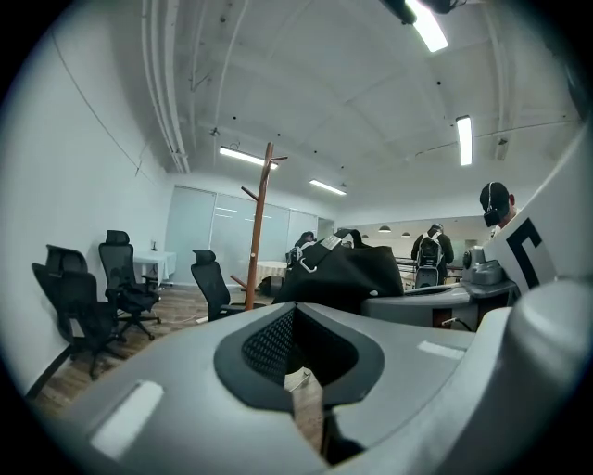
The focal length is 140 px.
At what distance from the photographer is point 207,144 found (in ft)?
8.829

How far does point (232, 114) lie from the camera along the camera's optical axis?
2.141 metres

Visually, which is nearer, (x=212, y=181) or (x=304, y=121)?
(x=304, y=121)

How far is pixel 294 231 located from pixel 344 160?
254.8 cm

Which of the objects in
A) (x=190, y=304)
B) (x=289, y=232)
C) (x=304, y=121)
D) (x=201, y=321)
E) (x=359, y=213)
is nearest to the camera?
(x=201, y=321)

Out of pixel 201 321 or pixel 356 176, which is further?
pixel 356 176

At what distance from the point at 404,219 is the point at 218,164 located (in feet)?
18.530

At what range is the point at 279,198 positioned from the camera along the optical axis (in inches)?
159.11

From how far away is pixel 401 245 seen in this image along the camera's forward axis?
4.166 m

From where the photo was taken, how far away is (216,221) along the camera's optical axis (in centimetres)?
314.4

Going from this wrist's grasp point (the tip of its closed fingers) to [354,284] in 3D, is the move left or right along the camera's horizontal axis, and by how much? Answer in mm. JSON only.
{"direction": "right", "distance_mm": 48}

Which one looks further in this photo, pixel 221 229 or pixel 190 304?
pixel 221 229

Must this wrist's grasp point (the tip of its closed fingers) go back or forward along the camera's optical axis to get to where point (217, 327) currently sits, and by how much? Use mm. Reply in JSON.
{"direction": "back", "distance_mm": 45}

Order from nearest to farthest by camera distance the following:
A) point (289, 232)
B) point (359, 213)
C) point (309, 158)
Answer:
point (309, 158)
point (289, 232)
point (359, 213)

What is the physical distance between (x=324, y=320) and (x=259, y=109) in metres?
3.271

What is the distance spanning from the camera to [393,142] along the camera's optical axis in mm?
2512

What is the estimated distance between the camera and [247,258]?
139.83 inches

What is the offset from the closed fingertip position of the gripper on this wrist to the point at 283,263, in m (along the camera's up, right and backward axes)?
(-0.650, -0.358, -3.481)

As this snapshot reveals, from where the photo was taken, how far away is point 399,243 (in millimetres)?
4213

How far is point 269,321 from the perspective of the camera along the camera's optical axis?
0.078 m

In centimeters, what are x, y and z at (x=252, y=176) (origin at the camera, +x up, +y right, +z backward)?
(163.1, -120.6, -357.6)

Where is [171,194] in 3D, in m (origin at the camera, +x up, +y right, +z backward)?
(0.972, -2.897, -2.547)

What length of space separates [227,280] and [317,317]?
12.491 ft

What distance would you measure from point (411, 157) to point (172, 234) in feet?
20.499

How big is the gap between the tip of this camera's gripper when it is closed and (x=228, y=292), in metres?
1.783

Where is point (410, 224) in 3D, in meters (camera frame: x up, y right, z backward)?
(0.397, 3.741, -3.865)

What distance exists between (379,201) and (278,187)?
344.3 cm
